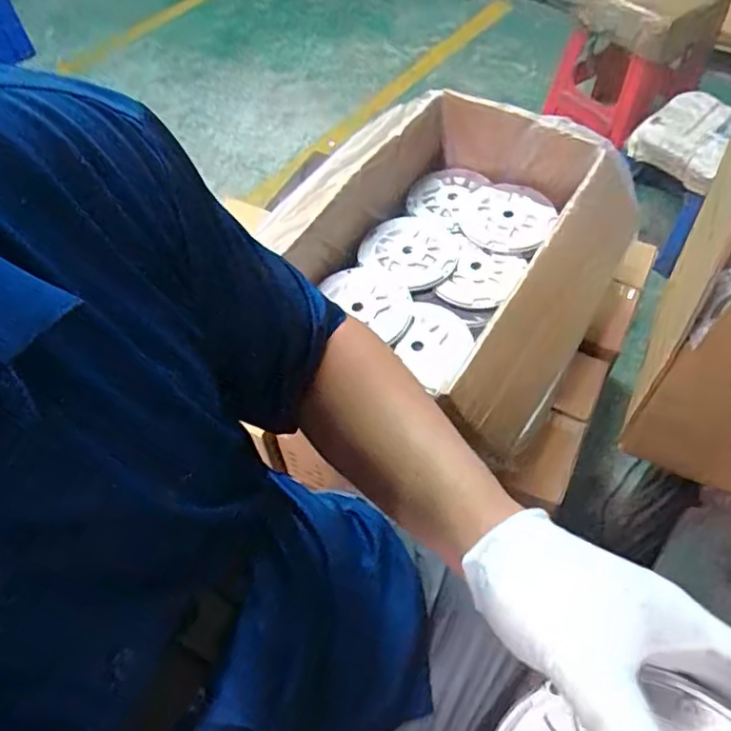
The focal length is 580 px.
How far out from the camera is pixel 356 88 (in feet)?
7.197

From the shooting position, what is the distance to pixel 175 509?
0.261m

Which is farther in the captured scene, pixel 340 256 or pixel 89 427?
pixel 340 256

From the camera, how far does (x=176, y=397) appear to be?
0.266 m

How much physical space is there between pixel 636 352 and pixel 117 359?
1663mm

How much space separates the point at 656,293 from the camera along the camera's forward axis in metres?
1.576

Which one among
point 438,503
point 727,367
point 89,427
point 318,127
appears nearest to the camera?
point 89,427

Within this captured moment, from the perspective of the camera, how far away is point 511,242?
32.27 inches

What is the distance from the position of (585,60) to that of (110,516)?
6.542ft

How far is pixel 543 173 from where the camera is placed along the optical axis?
0.863 meters

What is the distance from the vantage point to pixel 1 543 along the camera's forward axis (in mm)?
196

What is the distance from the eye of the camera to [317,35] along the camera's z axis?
2.313 meters

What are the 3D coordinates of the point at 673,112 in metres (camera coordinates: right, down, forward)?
(0.815, -0.669, 1.548)

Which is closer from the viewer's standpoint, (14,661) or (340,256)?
(14,661)

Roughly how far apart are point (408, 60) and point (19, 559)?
245.4cm

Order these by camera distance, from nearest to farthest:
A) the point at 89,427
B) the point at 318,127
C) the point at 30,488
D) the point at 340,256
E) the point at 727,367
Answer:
the point at 30,488 < the point at 89,427 < the point at 727,367 < the point at 340,256 < the point at 318,127

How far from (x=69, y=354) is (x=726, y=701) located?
0.968 ft

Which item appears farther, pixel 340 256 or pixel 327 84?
pixel 327 84

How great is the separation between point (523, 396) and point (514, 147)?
0.369 m

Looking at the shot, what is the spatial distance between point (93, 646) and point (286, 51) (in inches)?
96.95

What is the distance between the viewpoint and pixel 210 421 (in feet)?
0.938

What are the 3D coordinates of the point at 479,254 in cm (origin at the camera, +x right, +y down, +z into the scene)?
(15.9, -15.5, 82.0)

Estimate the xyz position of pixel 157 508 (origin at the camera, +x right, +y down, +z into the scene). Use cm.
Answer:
(-8.9, 6.2, 25.1)
